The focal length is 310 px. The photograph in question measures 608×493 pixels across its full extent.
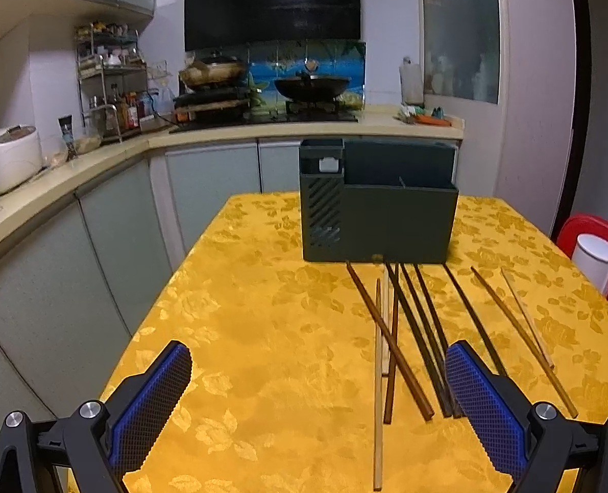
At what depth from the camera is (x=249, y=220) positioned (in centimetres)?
58.2

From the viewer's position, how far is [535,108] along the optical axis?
0.702 m

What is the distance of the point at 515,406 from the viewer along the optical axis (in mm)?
64

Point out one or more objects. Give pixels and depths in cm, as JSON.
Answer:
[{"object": "counter", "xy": [235, 327], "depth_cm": 33.2}, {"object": "dark green utensil holder", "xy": [378, 215], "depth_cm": 40.1}]

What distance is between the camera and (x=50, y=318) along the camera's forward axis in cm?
56.5

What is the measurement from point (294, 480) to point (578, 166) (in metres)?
2.467

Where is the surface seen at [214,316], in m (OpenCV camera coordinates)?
(-0.104, 0.080, 0.349)

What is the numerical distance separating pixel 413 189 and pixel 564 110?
85.5cm

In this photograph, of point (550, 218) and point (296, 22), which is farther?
point (296, 22)

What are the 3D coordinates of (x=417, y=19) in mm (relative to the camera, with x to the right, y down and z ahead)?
(575, -1193, 1246)

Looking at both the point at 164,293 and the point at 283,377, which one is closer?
the point at 283,377

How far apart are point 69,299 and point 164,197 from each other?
0.621m

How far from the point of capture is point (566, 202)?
1.662 metres

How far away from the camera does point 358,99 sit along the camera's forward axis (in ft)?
4.858

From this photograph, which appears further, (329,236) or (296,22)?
(296,22)

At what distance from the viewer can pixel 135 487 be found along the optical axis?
162mm

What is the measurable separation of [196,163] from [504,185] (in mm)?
1067

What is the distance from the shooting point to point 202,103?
111.6cm
